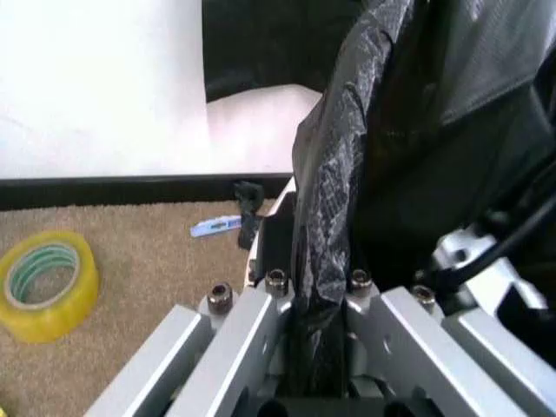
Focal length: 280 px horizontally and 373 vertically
How far off is the spot at (21, 367) from whoever took this picture? [meters]

0.370

Give me the range from the camera to the garbage bag located at (330, 174). [meters]

0.092

Could you work out the distance between the spot at (491, 354) and the garbage bag located at (330, 174)? [meters]

0.055

Any idea how far the spot at (271, 92) is from the spot at (347, 307)? [meters]

0.433

Which is the more distant of the spot at (28, 166) and the spot at (347, 307)?

spot at (28, 166)

how far is it the spot at (204, 182) to the spot at (21, 367)
[meters]

0.334

Taking 0.038 m as the threshold, is the spot at (491, 354) beyond it from the camera?

yes

